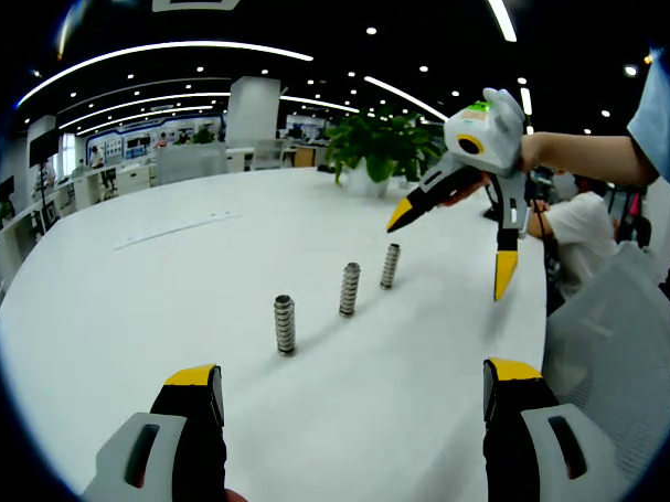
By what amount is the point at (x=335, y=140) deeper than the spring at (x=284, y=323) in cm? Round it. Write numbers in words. fifty-six centimetres
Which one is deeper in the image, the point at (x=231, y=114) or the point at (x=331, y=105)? the point at (x=331, y=105)
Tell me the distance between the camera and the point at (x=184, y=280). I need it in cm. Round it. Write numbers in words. twenty-six centimetres
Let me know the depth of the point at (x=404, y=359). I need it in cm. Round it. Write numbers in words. nineteen centimetres
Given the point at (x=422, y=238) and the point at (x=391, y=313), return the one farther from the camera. the point at (x=422, y=238)
